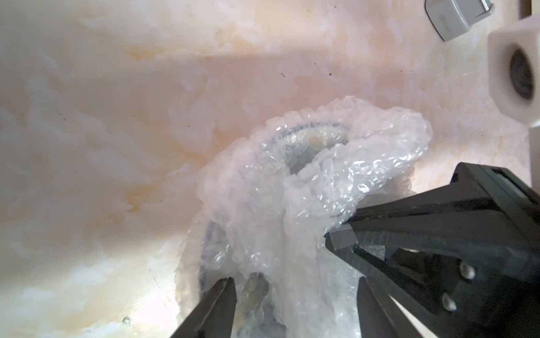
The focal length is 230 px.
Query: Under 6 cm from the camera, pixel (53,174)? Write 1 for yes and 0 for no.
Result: 0
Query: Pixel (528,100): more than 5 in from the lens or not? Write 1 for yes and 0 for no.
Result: 0
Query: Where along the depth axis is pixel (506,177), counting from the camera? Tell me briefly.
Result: The z-distance from the camera to pixel (506,177) is 11.1 cm.
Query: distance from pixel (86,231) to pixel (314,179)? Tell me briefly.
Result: Straight-line distance, pixel (86,231) to pixel (314,179): 11.5 cm.
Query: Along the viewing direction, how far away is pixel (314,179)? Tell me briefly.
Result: The camera sees pixel (314,179) at a depth of 10.9 cm.
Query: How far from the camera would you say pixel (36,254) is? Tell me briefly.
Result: The estimated depth of pixel (36,254) from the camera is 11.6 cm.
